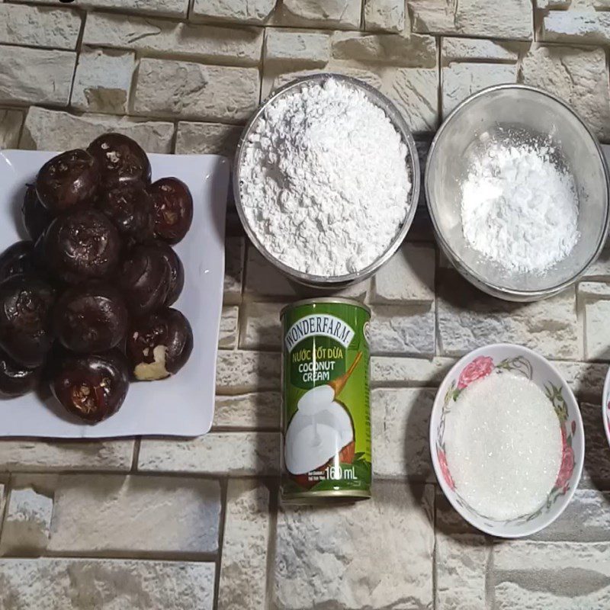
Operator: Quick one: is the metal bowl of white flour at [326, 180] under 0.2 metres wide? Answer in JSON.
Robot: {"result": true}
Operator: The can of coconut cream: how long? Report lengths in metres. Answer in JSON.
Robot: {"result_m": 0.092}
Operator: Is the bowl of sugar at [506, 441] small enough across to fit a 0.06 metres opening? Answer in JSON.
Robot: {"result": false}
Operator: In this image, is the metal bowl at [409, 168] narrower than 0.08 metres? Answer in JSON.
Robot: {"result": false}
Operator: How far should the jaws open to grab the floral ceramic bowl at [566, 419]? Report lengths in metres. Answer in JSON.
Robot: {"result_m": 0.090}
